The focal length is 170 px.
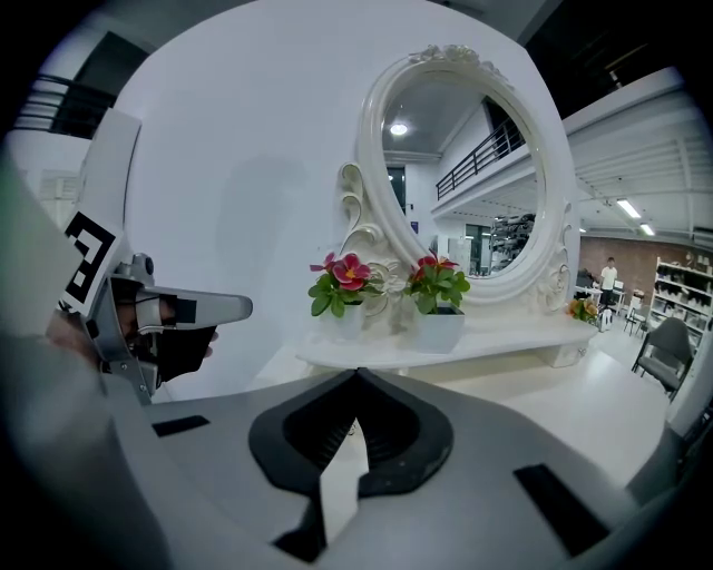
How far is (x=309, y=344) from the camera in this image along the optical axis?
0.268 metres

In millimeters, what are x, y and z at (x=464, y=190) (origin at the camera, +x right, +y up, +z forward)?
(2566, 2261, 3363)

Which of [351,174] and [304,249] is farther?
[304,249]

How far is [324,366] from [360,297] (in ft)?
0.413

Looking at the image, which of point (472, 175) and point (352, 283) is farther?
point (472, 175)

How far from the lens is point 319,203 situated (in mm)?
345

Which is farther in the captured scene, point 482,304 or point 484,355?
point 482,304

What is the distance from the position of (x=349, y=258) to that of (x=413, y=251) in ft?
0.420

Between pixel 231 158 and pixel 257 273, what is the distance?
32.2 cm

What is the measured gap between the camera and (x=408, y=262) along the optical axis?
12.19 inches

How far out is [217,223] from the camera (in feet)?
1.168

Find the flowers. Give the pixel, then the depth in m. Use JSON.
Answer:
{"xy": [345, 278], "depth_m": 0.235}

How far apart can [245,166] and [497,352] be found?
67.4 cm

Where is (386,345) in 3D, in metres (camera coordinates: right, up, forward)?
(0.047, -0.101, 0.265)

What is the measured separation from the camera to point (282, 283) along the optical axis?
0.390 metres

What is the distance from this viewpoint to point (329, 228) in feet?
1.164

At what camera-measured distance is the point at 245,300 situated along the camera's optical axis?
14.6 centimetres

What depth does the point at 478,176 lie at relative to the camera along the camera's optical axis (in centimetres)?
302.3
